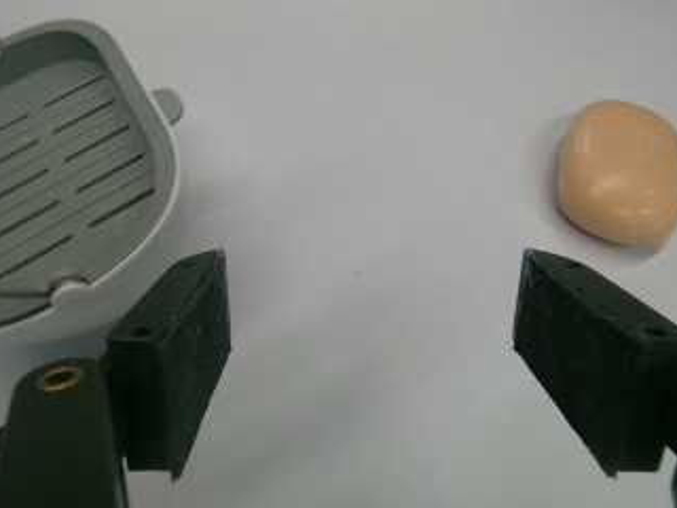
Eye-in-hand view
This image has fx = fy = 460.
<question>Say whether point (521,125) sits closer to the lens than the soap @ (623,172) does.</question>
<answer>Nope.</answer>
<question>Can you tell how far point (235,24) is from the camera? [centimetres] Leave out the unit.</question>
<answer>28.3</answer>
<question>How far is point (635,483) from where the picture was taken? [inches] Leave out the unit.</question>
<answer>6.0</answer>
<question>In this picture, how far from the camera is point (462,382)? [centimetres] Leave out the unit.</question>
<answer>16.5</answer>
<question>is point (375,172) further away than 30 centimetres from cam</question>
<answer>Nope.</answer>
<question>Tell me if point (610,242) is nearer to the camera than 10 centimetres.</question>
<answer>Nope.</answer>
